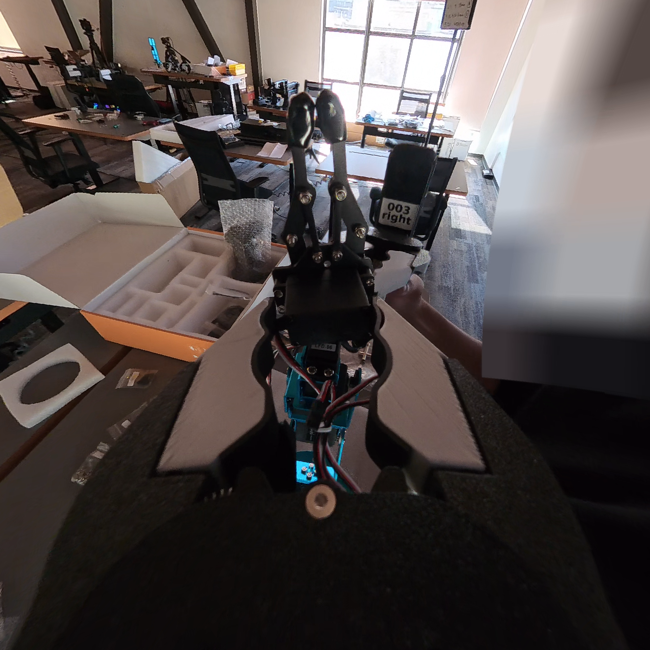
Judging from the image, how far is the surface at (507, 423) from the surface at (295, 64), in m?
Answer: 6.728 metres.
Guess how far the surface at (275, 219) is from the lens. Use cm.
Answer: 307.0 centimetres.
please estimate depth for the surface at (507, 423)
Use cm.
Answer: 7.1 centimetres.
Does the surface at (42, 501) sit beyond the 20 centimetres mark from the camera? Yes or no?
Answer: Yes.
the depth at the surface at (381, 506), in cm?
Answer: 5.1 centimetres.
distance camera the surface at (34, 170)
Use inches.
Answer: 106.0 inches.
